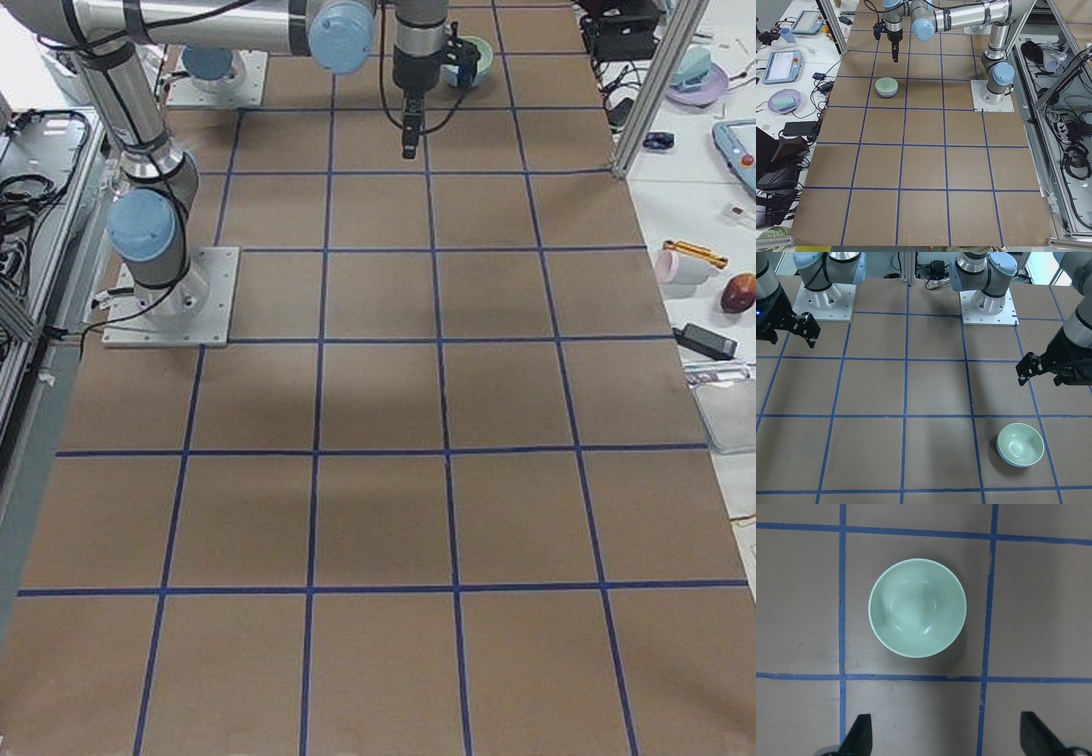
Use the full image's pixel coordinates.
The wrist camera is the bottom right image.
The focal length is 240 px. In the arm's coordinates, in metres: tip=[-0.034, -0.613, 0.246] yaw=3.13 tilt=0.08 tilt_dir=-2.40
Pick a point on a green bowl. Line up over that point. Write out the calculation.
Green bowl: at (917, 607)
Going straight down, the gripper lands at: (925, 656)
Offset right in the image ≈ -0.011 m
Offset up in the image ≈ 0.082 m
Image right, in the arm's axes = (cos(yaw), sin(yaw)) = (cos(3.13), sin(3.13)) = (-1.000, 0.012)
Image up, in the arm's axes = (-sin(yaw), cos(yaw)) = (-0.012, -1.000)
Move = offset right × image right + offset up × image up = -0.011 × (-1.000, 0.012) + 0.082 × (-0.012, -1.000) = (0.010, -0.082) m
Target = tip + move = (-0.034, -0.613) + (0.010, -0.082) = (-0.024, -0.695) m
Length of the move = √(0.010² + (-0.082)²) = 0.083 m
Already lined up (within 0.02 m)? 0.083 ≥ 0.02, so no
